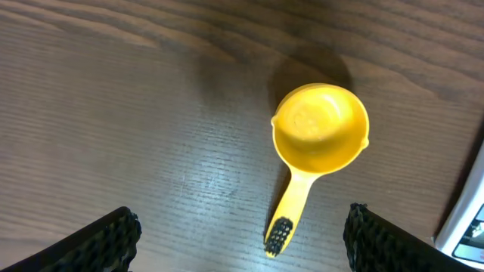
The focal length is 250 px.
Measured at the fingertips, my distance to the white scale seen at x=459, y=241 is 20.8 centimetres.
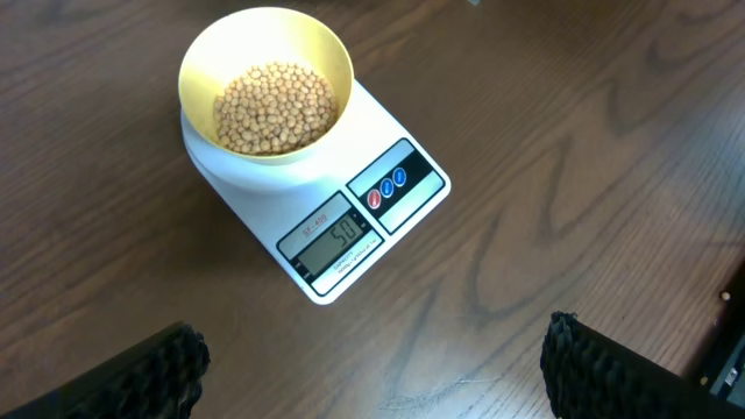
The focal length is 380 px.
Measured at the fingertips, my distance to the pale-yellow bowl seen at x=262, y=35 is 27.1 centimetres.
